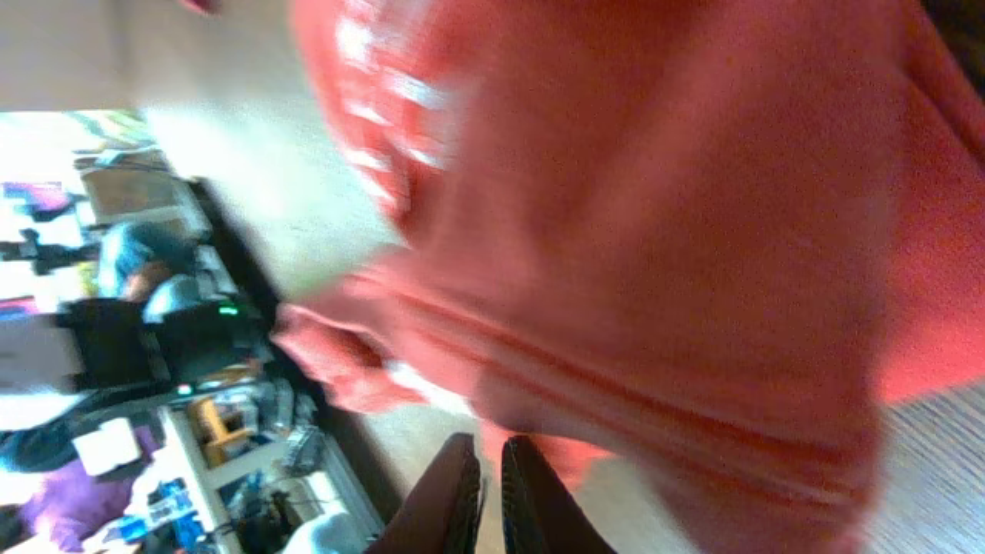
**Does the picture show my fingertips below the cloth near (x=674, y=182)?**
Yes

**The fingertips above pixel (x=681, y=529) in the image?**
Yes

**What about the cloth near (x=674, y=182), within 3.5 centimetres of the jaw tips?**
No

